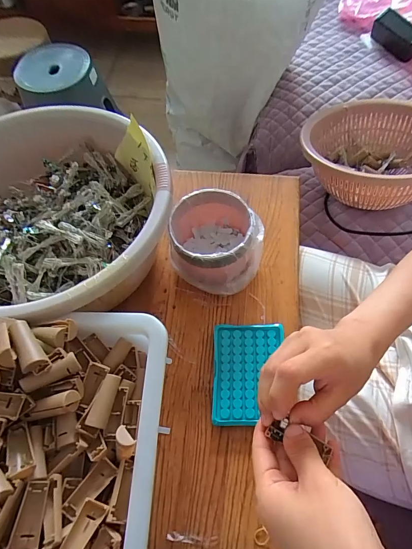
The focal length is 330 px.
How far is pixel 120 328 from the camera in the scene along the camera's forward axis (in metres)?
0.35

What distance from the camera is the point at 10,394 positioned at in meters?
0.29

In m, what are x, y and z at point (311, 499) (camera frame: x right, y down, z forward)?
(0.064, 0.136, 0.181)

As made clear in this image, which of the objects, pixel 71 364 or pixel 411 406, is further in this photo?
pixel 411 406

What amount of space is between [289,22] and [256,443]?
2.604 feet

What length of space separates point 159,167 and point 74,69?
1030 millimetres

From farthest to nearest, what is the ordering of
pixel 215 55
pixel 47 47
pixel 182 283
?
pixel 47 47, pixel 215 55, pixel 182 283

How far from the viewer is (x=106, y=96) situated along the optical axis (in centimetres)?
133.7

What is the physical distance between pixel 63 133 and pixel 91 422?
0.42 m

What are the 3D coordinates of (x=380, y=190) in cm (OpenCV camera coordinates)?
(28.4, -13.5, 52.3)

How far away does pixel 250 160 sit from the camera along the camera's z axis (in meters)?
0.82

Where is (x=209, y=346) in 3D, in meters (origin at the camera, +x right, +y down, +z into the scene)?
(0.007, 0.103, 0.455)

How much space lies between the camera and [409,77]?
79.1 cm

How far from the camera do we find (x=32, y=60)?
46.56 inches

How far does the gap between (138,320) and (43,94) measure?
3.932 ft

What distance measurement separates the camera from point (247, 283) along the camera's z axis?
1.590 ft

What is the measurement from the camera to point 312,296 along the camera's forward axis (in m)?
0.49

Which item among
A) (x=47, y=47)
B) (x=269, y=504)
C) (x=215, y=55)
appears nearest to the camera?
(x=269, y=504)

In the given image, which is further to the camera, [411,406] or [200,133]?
[200,133]

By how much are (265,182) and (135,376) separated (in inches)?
15.52

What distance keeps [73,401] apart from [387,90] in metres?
0.91

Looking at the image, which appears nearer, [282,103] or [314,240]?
[314,240]

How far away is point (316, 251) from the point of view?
0.53m
